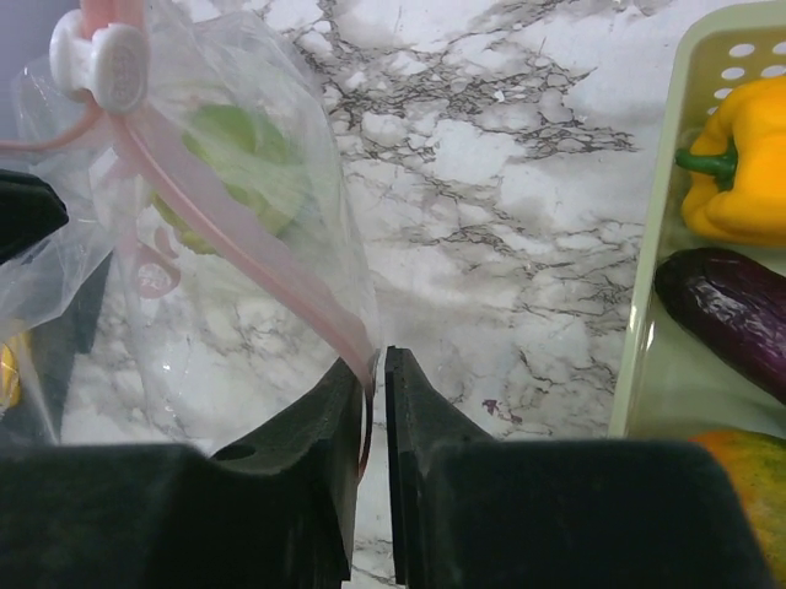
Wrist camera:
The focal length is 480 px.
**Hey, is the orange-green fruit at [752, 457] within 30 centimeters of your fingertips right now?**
yes

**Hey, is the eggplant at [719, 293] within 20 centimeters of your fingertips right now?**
yes

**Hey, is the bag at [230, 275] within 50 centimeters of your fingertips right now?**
yes

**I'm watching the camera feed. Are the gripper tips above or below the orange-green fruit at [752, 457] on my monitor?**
above

